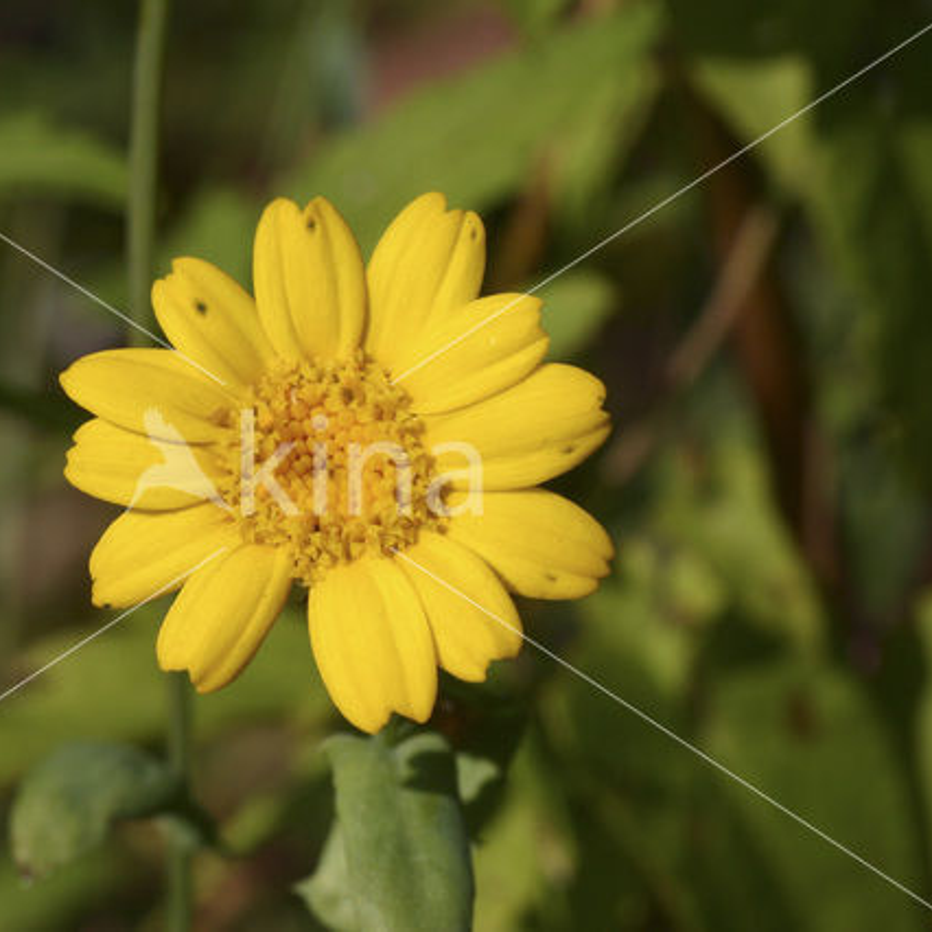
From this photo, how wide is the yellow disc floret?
0.6 inches
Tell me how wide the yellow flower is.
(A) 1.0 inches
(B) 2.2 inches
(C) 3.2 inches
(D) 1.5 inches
D
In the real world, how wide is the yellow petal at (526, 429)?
0.3 inches
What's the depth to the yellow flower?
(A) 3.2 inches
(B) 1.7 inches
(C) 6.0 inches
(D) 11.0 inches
C
